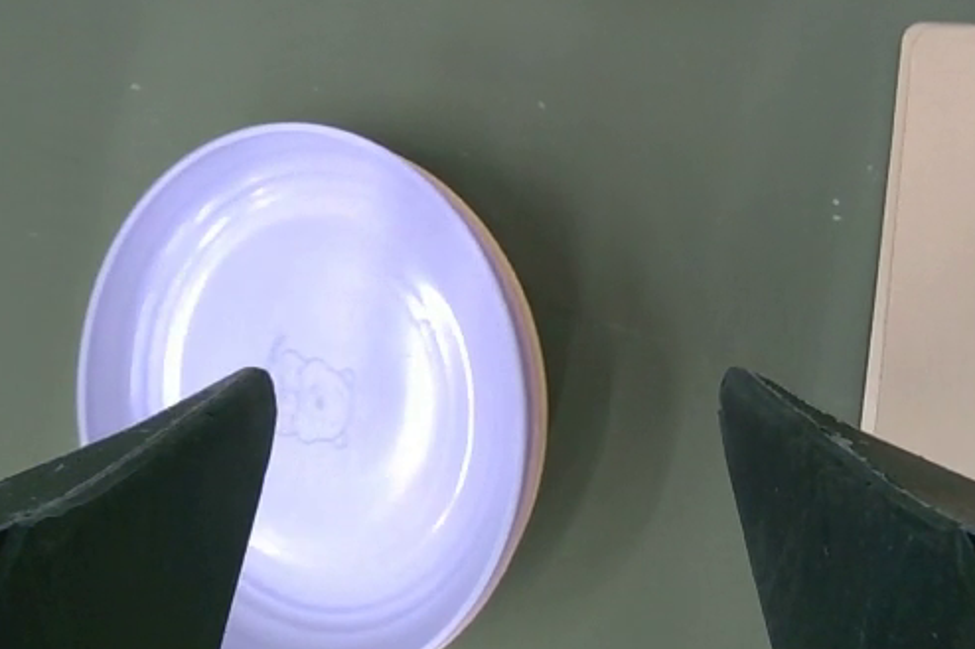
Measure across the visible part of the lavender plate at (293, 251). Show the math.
True span ≈ 19.4 cm
Opposite edges: (176, 165), (457, 630)
Span in pixels = √((457 − 176)² + (630 − 165)²) = 543 px
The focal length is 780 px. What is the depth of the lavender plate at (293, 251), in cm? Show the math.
Distance from the camera = focal length × true span ÷ span in pixels = 780 × 19.4 ÷ 543 = 27.9 cm
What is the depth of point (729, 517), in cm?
25.9
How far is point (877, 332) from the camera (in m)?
0.244
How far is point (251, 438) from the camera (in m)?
0.135
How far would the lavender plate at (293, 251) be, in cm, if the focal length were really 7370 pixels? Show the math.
Distance from the camera = focal length × true span ÷ span in pixels = 7370 × 19.4 ÷ 543 = 263.3 cm
